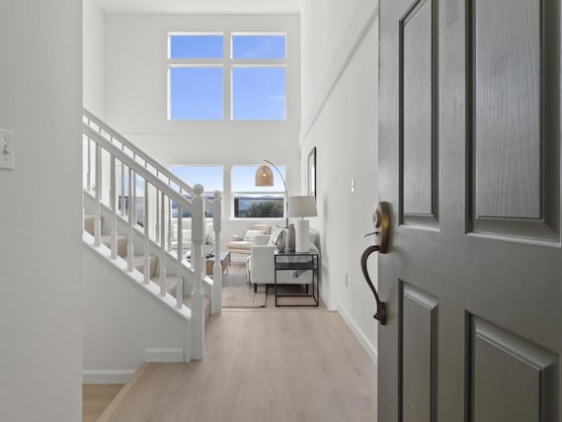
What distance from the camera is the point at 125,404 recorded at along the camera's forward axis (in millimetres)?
1988

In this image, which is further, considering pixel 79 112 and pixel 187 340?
pixel 187 340

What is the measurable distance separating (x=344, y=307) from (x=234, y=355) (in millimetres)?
1267

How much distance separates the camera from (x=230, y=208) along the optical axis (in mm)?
8499

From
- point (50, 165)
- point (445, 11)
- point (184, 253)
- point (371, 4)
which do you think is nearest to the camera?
point (445, 11)

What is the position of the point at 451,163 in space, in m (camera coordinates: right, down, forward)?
(0.35, -0.10, 0.79)

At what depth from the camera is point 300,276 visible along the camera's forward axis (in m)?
5.10

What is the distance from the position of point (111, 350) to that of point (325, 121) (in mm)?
3468

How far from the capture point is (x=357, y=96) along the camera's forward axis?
3.04 meters

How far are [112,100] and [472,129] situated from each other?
8832 millimetres

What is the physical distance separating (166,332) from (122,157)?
125 cm

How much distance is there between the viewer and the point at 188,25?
8.28m

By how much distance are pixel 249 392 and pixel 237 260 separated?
19.7 ft

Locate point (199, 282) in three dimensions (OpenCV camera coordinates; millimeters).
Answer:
(-582, 505, 2679)

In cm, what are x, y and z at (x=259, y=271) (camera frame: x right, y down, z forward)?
(-30, 83, 522)

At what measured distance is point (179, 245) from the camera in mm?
2663

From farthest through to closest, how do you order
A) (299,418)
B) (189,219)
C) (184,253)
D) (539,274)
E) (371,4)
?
(189,219), (184,253), (371,4), (299,418), (539,274)

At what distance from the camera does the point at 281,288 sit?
5698mm

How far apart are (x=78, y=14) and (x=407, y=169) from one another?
5.07ft

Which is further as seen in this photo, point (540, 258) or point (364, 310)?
point (364, 310)

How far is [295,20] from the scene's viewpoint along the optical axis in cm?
837

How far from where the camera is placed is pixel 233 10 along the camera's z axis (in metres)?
8.17

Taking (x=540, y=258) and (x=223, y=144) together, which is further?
(x=223, y=144)
